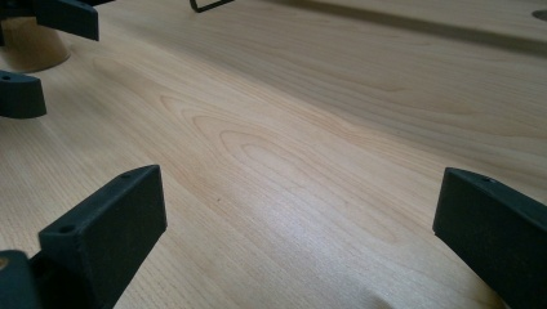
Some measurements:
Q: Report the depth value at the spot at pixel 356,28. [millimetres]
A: 256 mm, roughly.
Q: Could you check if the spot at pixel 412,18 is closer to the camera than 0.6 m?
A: yep
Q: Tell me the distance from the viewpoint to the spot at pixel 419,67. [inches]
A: The camera is 7.8 in from the spot at pixel 419,67.
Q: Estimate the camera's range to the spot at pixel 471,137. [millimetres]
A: That's 145 mm.
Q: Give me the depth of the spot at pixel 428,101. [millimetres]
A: Approximately 167 mm.
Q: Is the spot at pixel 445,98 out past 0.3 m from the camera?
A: nope
